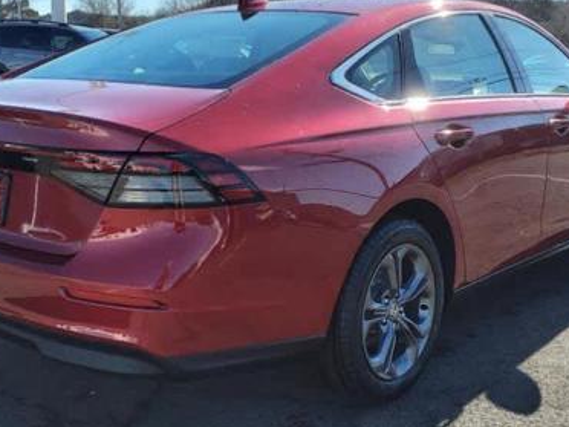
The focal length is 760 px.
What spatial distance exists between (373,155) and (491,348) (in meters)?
1.48

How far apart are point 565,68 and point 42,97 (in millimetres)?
3116

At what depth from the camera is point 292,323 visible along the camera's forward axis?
2645mm

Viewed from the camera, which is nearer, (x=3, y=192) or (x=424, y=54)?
(x=3, y=192)

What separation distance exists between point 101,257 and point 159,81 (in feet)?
2.68

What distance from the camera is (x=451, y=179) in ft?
10.6

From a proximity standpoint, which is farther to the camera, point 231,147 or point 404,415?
point 404,415

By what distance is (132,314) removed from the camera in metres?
2.32

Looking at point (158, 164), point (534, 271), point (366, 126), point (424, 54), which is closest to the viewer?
point (158, 164)

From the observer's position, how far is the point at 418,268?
10.7ft

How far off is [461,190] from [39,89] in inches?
70.6

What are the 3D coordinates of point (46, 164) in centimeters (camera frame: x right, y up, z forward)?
(-77, 16, 243)

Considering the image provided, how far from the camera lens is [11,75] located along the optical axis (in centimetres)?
342

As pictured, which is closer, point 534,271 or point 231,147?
point 231,147

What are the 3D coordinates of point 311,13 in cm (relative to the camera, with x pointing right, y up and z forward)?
(12, 91, 344)

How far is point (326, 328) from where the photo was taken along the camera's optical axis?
279 centimetres

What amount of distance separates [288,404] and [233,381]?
316 mm

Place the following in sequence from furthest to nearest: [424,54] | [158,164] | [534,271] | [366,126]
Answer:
[534,271] → [424,54] → [366,126] → [158,164]

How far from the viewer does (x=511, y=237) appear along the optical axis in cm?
379

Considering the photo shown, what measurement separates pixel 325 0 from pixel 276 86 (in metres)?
1.21

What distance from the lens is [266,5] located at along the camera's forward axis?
378 centimetres

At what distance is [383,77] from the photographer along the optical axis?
313cm

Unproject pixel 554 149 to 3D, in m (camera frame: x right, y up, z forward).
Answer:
(1.41, 0.34, 3.99)
